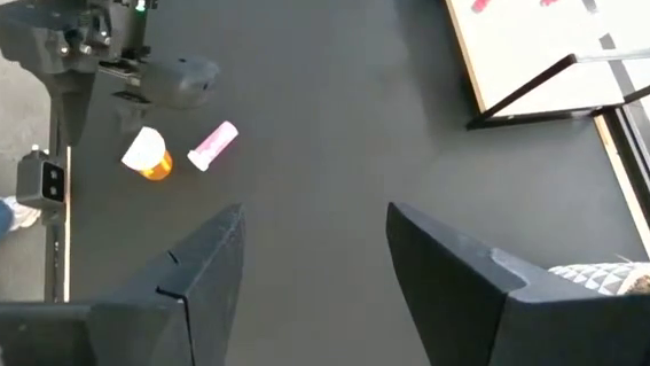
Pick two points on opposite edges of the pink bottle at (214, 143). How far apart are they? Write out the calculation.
Real size ≈ 6.6 cm
Endpoints: (194, 164), (233, 125)
Size in pixels = √((233 − 194)² + (164 − 125)²) = 55 px
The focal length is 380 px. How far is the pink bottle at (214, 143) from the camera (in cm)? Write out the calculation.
Depth = focal length × real size / size in pixels = 380 × 6.6 / 55 = 45.6 cm
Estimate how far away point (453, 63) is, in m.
0.531
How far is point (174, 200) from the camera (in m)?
0.440
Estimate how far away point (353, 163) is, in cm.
47.4
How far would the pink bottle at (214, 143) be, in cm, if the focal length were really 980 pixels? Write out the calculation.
Depth = focal length × real size / size in pixels = 980 × 6.6 / 55 = 117.6 cm
